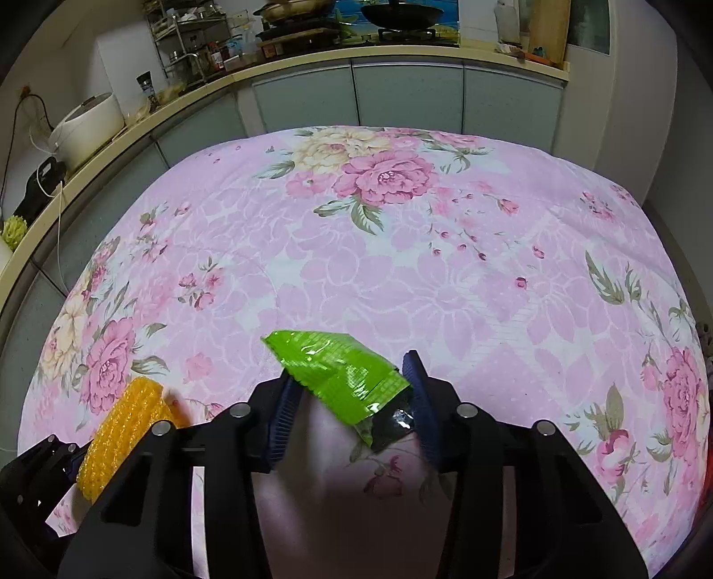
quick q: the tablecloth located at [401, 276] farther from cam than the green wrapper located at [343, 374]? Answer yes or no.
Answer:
Yes
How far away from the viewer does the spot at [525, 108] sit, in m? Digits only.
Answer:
0.639
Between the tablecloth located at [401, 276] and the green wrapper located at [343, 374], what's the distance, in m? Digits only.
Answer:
0.074
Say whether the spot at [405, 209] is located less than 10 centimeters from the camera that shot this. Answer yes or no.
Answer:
No
